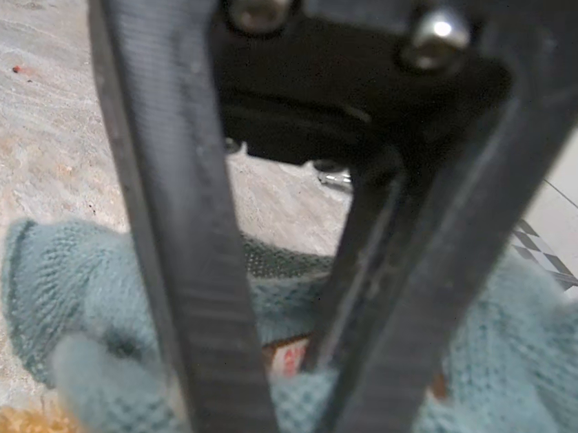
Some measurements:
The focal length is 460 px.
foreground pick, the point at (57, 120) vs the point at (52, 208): The point at (52, 208).
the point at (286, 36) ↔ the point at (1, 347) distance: 20.8 centimeters.
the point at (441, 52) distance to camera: 5.8 centimeters.
